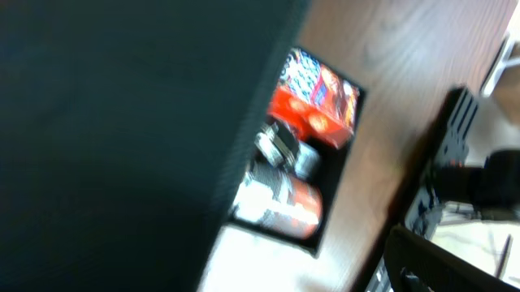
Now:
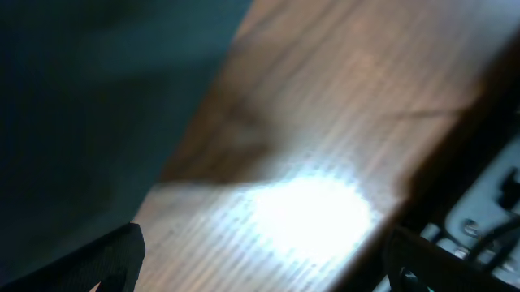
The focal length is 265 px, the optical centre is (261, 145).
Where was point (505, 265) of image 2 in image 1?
[423, 233]
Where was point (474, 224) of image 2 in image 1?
[411, 218]
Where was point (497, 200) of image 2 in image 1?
[417, 208]
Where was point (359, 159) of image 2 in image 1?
[369, 198]
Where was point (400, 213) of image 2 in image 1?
[385, 219]
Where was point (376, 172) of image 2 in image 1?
[375, 203]
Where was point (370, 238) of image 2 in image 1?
[376, 231]
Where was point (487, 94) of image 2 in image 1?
[407, 168]
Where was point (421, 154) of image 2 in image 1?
[388, 194]
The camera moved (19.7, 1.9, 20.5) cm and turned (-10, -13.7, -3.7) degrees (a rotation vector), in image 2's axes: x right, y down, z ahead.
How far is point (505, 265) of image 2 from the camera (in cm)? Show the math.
In image 1: (423, 233)
Lens distortion: small
With the camera's turn undone = (423, 233) rotated by (10, 13.7, 3.7) degrees = (509, 210)
Disparity in y = 210 - 265 = -55 px
Pixels from centre = 210 - 145 = 65 px
Depth = (focal length × move down - pixels from centre × move ahead) / disparity = (265 × 1.9 - 65 × 20.5) / (-55) = (503.5 - 1332.5) / (-55) = -829 / (-55) = 15.1 cm
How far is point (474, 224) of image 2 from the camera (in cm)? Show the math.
In image 1: (411, 218)
Lens distortion: small
With the camera's turn undone = (411, 218) rotated by (10, 13.7, 3.7) degrees = (496, 192)
Disparity in y = 192 - 224 = -32 px
Pixels from centre = 192 - 145 = 47 px
Depth = (focal length × move down - pixels from centre × move ahead) / disparity = (265 × 1.9 - 47 × 20.5) / (-32) = (503.5 - 963.5) / (-32) = -460 / (-32) = 14.4 cm
